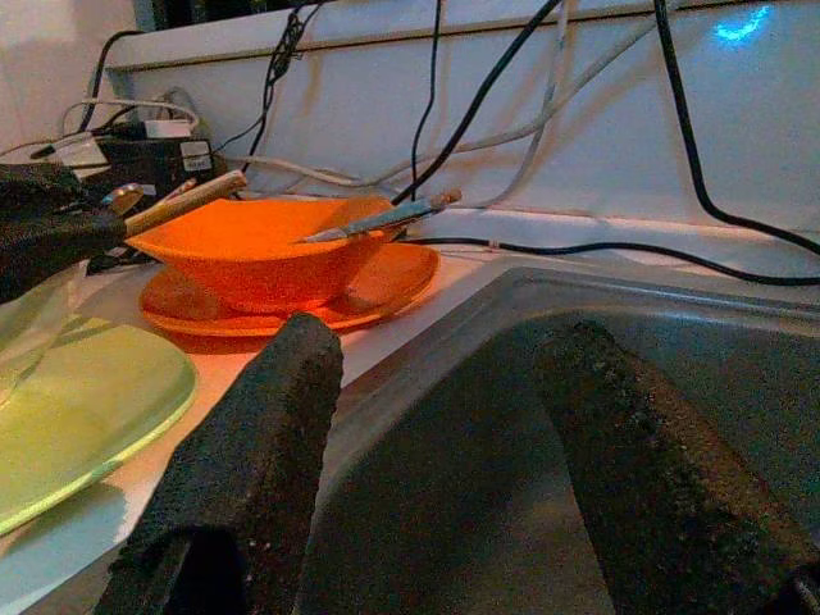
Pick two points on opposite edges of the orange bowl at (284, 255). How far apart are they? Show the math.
Actual span ≈ 12.1 cm
Edges: (157, 258), (373, 254)
Span in pixels = √((373 - 157)² + (258 - 254)²) = 216 px
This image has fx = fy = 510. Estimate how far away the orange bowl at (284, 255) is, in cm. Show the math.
Depth = focal length × actual span / span in pixels = 510 × 12.1 / 216 = 28.6 cm
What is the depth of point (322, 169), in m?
0.563
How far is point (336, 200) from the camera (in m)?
0.421
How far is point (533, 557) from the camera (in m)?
0.333
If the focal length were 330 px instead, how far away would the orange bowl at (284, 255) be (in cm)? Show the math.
Depth = focal length × actual span / span in pixels = 330 × 12.1 / 216 = 18.5 cm
